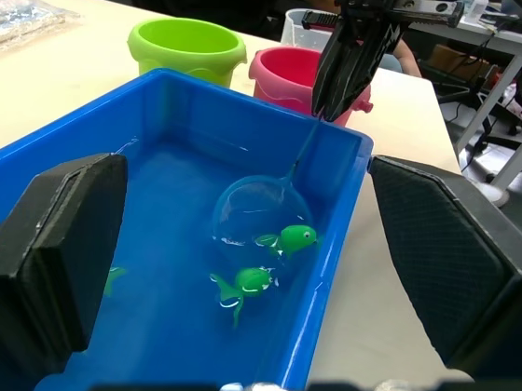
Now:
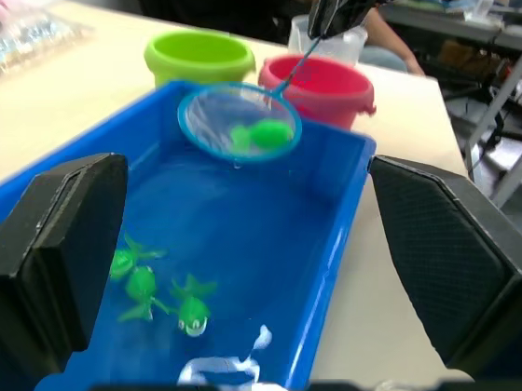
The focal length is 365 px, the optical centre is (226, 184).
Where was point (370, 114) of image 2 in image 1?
[366, 111]
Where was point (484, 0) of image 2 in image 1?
[477, 5]
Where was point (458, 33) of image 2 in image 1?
[451, 36]
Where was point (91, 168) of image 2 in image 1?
on the gripper
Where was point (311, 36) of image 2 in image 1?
[307, 25]
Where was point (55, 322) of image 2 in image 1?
on the gripper
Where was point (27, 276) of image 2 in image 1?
on the gripper
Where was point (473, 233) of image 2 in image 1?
on the gripper
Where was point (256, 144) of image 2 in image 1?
moved
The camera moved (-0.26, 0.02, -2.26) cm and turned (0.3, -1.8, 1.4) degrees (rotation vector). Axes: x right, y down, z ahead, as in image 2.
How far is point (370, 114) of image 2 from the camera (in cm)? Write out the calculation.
In image 1: (366, 111)
Lens distortion: small
Corrected for the turn = (366, 111) rotated by (-0.3, 1.8, -1.4) degrees = (377, 109)
Disparity in x = 377 − 370 = 7 px, too small to triangulate
Depth ≈ 30.0 cm
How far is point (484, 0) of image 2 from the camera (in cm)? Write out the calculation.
In image 1: (477, 5)
Lens distortion: too large to triangulate
Depth ≈ 101.8 cm
